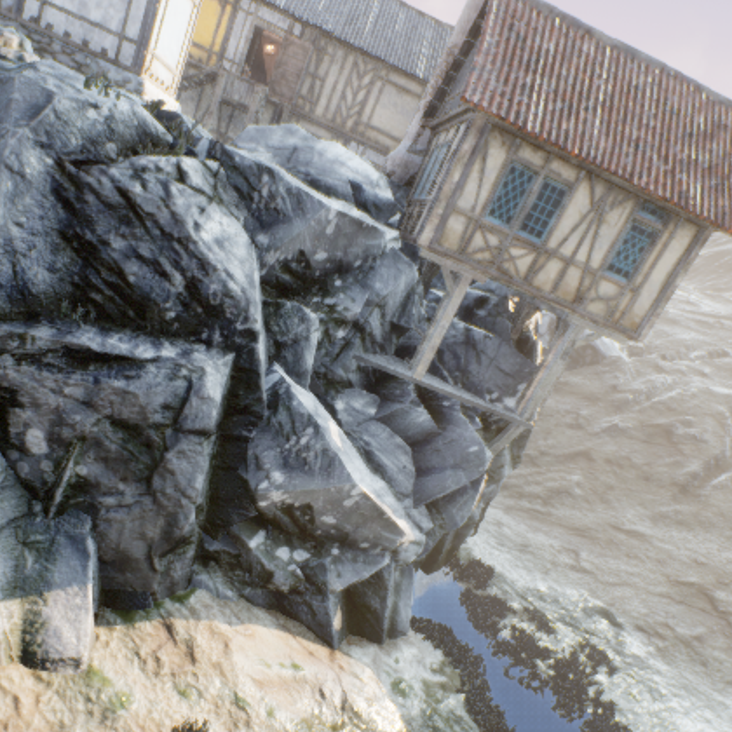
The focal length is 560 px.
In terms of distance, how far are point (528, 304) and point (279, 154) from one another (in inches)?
346

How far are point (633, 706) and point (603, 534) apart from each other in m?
10.7

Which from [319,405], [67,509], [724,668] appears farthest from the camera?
[724,668]

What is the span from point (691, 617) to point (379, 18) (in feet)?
87.3

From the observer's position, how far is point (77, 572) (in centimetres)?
806

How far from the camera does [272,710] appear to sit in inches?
360

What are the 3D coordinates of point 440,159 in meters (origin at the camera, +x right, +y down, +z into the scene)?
(1.78, -5.14, 15.04)

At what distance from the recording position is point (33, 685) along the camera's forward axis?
276 inches

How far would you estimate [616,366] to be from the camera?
134ft

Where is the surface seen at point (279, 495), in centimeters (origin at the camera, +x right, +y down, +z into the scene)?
(-180, 269, 1111)

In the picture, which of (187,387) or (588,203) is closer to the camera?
(187,387)

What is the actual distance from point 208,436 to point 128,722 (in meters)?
4.57

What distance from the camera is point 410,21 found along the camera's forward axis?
25411 millimetres

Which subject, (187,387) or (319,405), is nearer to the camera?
(187,387)

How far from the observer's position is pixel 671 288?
15.1m

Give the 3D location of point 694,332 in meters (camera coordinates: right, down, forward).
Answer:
(28.95, -2.66, 53.90)

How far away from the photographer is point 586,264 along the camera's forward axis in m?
14.5

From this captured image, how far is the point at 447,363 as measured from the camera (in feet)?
54.3

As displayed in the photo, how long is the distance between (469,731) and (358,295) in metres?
10.6

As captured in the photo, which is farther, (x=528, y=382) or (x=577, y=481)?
(x=577, y=481)

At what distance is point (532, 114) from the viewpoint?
13.4 m

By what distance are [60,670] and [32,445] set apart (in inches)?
133

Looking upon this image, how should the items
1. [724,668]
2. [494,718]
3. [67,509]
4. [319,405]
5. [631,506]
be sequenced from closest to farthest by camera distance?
[67,509] < [319,405] < [494,718] < [724,668] < [631,506]
